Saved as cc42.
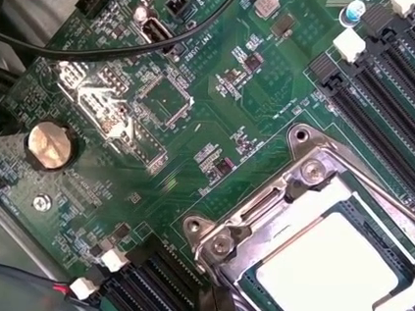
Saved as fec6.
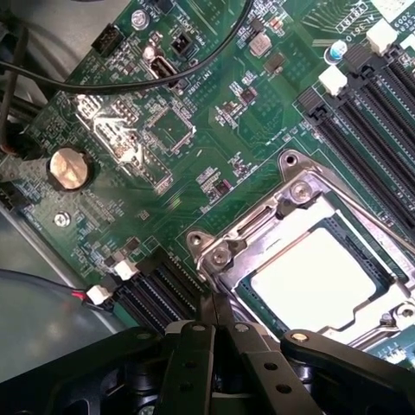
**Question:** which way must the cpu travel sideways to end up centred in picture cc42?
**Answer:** left

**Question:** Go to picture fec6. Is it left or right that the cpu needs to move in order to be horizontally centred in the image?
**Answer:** left

